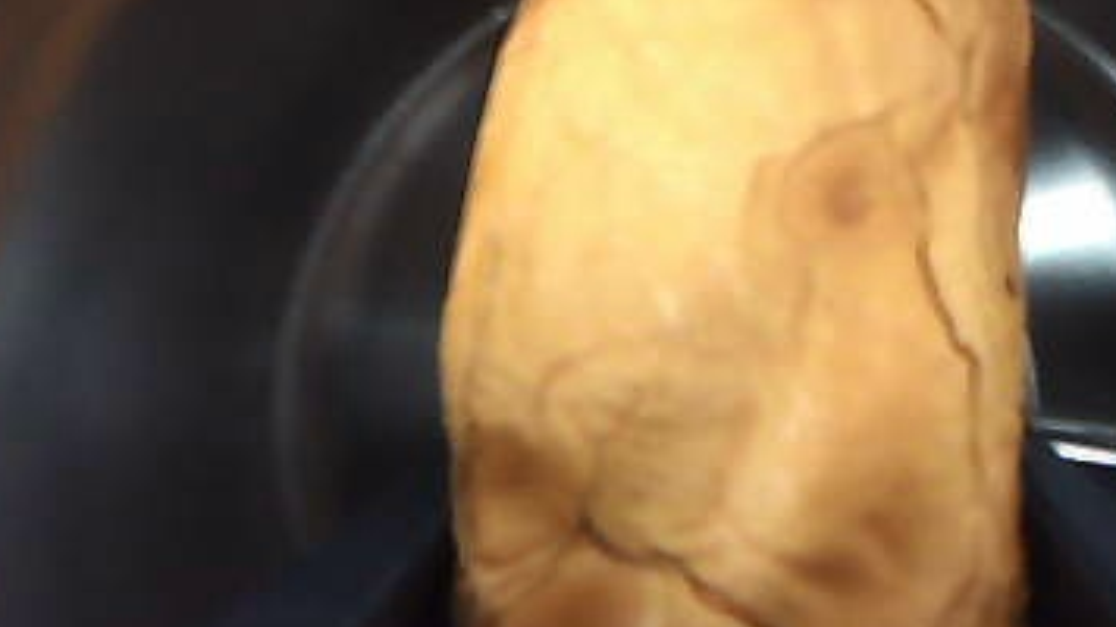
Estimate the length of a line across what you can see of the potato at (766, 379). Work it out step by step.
Physical span ~ 4.2 cm
Opposite edges: (443, 379), (1029, 379)
Apparent span = 1029 - 443 = 586 px
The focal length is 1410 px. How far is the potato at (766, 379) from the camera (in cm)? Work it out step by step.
Depth = focal length * physical span / apparent span = 1410 * 4.2 / 586 = 10.1 cm
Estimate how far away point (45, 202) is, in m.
0.119
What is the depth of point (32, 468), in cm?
11.9
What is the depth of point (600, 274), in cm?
9.9
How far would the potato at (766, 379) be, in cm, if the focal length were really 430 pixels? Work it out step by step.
Depth = focal length * physical span / apparent span = 430 * 4.2 / 586 = 3.1 cm
